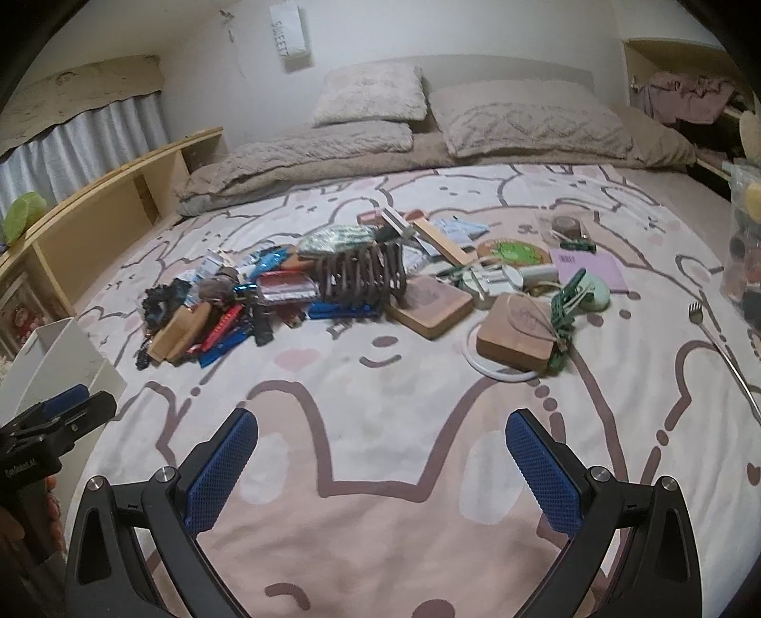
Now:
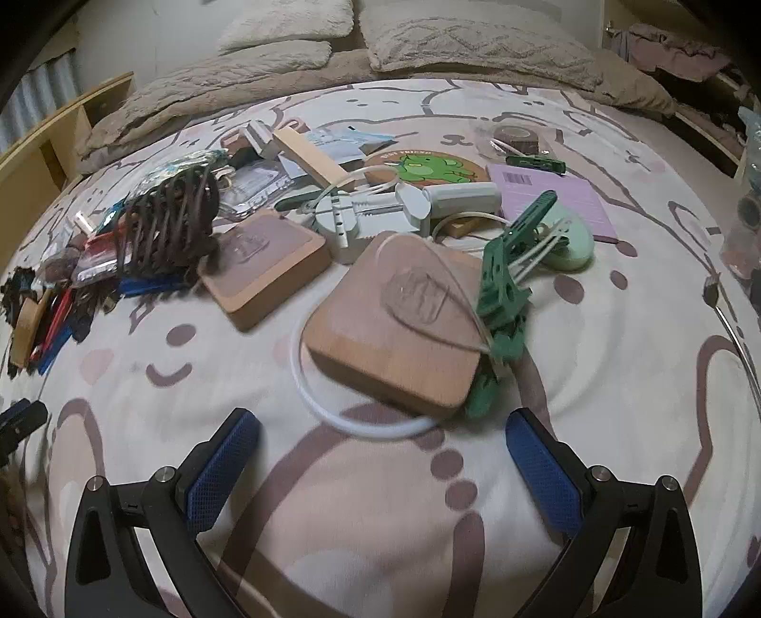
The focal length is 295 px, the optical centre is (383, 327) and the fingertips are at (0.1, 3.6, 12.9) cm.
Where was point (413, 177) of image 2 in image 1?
[508, 260]
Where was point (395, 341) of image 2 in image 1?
[518, 337]
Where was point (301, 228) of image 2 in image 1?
[455, 288]
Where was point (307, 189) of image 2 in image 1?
[442, 264]
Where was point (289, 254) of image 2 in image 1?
[454, 301]
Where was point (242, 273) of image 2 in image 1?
[429, 310]
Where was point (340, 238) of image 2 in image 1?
[480, 295]
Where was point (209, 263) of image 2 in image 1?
[398, 302]
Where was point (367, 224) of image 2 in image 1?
[492, 288]
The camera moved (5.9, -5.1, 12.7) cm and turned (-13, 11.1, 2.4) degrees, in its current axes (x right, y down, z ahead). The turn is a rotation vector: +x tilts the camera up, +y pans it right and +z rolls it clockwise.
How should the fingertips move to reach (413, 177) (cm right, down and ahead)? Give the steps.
Match in image 1: (508, 260)
Lens distortion: too large to triangulate
Estimated depth: about 18.1 cm
Right of the camera: about 2.1 cm
Down from the camera: about -10.2 cm
Offset = (right, down, depth) - fingertips = (2.1, -10.2, 18.1) - (0.1, 3.6, 12.9) = (2.0, -13.8, 5.2) cm
Is that point where the fingertips would close? no
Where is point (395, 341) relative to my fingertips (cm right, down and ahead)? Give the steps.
Match in image 1: (518, 337)
Lens distortion: small
With the camera's turn undone = (518, 337) rotated by (13, -11.1, -2.4) degrees = (454, 266)
Disparity in y = 266 - 341 = -75 px
Pixels from centre = 266 - 327 = -61 px
Depth = (focal length * move down - pixels from centre * move ahead) / disparity = (295 * (-5.1) - (-61) * 12.7) / (-75) = (-1504.5 - (-774.7)) / (-75) = -729.8 / (-75) = 9.7 cm
Right of the camera = (x - centre x) * depth / focal length = (395 - 383) * 9.7 / 295 = 0.4 cm
Down from the camera = (y - centre y) * depth / focal length = (341 - 327) * 9.7 / 295 = 0.5 cm
Offset = (right, down, depth) - fingertips = (0.4, 0.5, 9.7) - (0.1, 3.6, 12.9) = (0.3, -3.1, -3.2) cm
Is that point where the fingertips would close? no
